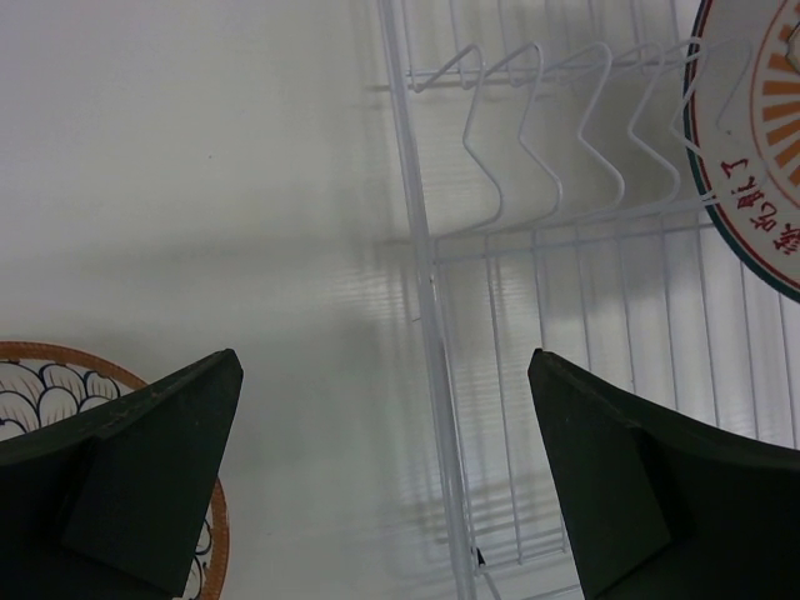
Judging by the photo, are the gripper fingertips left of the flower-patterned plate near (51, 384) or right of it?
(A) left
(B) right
B
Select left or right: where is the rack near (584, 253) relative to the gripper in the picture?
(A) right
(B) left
A
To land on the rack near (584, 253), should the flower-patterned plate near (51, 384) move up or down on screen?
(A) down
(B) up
B
